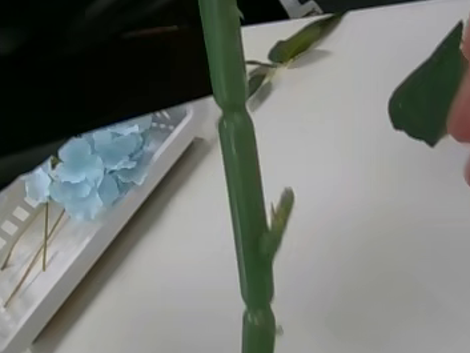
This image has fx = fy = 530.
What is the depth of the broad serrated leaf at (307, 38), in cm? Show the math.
Actual size ≈ 9.1 cm
Edge pixels: (269, 60), (340, 20)
Size in the image = √((340 - 269)² + (60 - 20)²) = 81 px
Depth = focal length × actual size / size in the image = 530 × 9.1 / 81 = 59.5 cm
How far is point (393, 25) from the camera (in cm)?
51.8
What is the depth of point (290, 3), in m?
2.343
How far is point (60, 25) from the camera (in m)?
0.089
